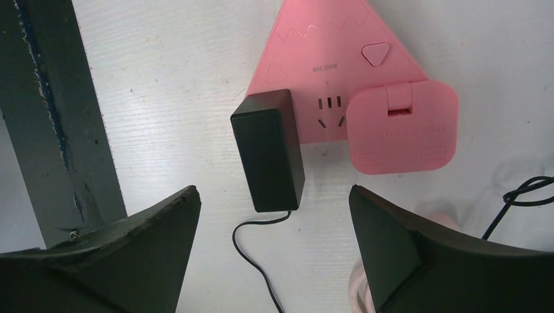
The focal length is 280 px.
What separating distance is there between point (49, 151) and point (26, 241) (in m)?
0.136

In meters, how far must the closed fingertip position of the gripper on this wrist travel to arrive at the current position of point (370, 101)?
0.083

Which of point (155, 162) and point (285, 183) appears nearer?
point (285, 183)

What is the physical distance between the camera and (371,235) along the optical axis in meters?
0.117

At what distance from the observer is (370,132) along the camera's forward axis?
7.08 inches

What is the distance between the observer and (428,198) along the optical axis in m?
0.227

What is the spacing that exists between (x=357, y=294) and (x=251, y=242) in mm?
107

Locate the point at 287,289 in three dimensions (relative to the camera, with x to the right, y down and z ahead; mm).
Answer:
(9, 130, 278)

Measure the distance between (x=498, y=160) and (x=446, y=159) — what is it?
0.067m

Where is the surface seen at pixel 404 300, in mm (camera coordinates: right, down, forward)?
(40, 45, 88)

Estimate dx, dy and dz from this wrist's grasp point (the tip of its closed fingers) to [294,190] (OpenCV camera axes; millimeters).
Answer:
(12, 2, 29)

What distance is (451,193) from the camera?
22.2cm

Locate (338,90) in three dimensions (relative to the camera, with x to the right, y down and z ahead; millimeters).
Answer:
(41, -46, 189)

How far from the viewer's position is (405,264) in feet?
0.286

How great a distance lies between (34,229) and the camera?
1.115ft

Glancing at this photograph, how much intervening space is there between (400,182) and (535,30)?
0.134m

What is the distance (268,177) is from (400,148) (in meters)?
0.086

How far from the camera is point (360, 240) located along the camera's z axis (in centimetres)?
13.3

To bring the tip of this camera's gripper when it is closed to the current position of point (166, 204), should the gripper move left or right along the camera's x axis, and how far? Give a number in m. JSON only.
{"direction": "left", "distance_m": 0.044}

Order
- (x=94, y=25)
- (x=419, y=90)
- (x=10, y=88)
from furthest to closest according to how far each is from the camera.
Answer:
(x=10, y=88), (x=94, y=25), (x=419, y=90)

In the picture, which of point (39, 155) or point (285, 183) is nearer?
point (285, 183)

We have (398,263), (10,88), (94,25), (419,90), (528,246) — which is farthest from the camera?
(10,88)

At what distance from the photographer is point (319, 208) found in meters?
0.250

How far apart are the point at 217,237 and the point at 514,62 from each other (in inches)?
11.08

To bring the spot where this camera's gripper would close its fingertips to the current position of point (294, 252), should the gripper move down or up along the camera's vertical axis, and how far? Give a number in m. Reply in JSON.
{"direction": "down", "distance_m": 0.070}

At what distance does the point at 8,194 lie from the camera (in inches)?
13.24

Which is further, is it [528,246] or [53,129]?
[53,129]
